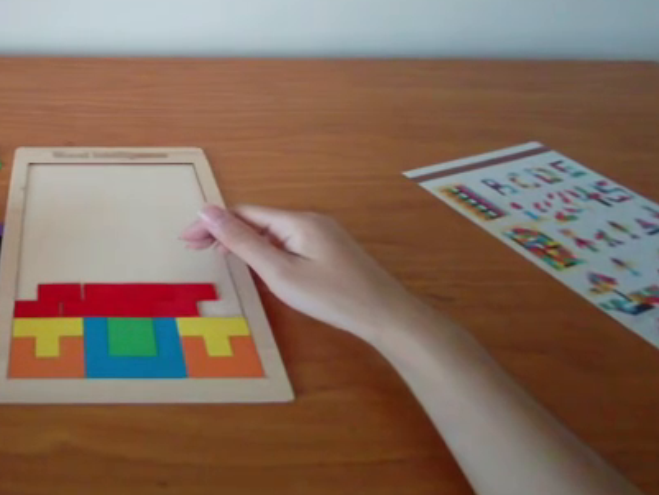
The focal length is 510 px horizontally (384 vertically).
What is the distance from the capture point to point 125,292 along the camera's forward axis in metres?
0.36

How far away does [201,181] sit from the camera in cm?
46.1

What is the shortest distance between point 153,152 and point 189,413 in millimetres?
268

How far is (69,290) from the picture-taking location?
0.35 m

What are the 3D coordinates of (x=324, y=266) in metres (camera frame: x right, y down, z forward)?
(-0.003, 0.014, 0.342)

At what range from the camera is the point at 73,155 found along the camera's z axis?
431mm

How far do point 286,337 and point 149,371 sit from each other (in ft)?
0.31

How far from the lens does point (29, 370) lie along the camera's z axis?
30.6 cm

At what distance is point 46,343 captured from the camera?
1.050 ft

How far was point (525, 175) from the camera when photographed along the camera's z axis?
612 millimetres

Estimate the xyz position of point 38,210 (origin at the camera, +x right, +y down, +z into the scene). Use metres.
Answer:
(-0.213, -0.023, 0.377)

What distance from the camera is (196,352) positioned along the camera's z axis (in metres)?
0.36

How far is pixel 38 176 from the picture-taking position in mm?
400

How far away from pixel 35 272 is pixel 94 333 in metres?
0.07

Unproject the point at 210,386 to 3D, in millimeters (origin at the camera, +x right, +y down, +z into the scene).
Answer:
(-69, 108, 348)

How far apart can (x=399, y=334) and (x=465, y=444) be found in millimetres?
64

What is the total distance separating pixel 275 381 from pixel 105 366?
3.92 inches
